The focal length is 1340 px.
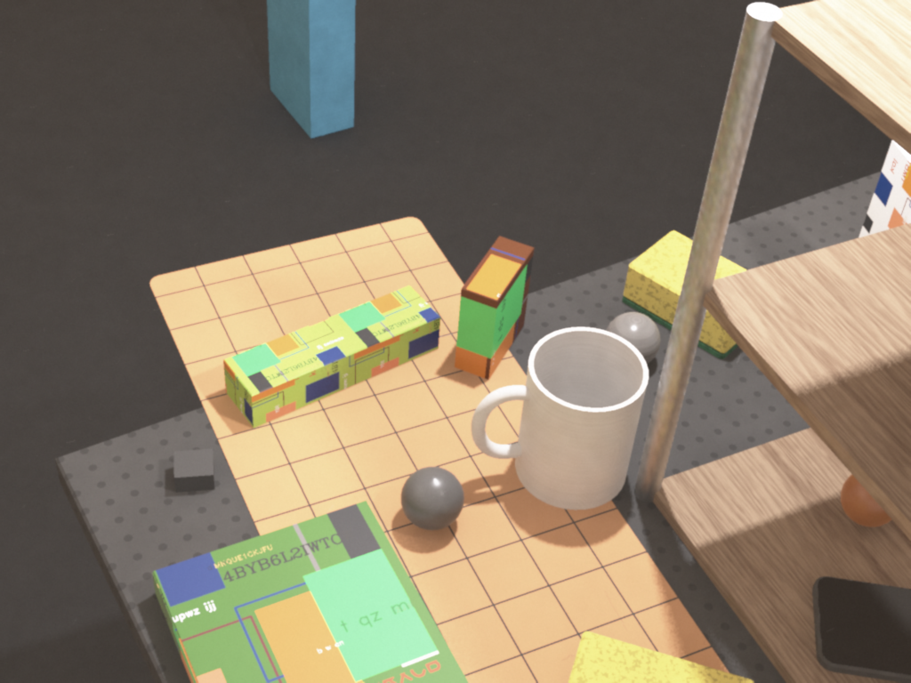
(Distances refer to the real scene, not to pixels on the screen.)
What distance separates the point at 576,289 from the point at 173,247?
1185 millimetres

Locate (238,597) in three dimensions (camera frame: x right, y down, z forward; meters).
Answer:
(-0.135, 0.159, 0.835)

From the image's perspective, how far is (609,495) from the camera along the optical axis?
3.068 ft

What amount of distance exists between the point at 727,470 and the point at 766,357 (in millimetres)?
202

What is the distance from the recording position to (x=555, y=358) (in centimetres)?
93.2

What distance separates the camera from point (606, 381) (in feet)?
3.10

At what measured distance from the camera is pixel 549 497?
0.93 meters

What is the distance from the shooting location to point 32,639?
1606 millimetres

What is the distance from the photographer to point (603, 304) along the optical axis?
109.2cm

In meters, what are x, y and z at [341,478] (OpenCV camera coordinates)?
(-0.080, 0.096, 0.939)

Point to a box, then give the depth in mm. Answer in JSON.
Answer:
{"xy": [331, 355], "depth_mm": 979}

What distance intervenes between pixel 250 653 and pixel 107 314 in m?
1.30

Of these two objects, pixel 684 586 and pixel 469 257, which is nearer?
pixel 684 586

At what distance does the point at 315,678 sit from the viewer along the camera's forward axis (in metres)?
0.80

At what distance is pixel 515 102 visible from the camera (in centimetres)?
251.1

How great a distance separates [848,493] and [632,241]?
4.422 feet

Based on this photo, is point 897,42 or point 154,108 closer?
point 897,42

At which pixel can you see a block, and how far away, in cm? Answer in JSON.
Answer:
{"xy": [194, 470], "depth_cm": 91.7}

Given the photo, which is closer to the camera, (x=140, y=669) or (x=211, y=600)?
(x=211, y=600)
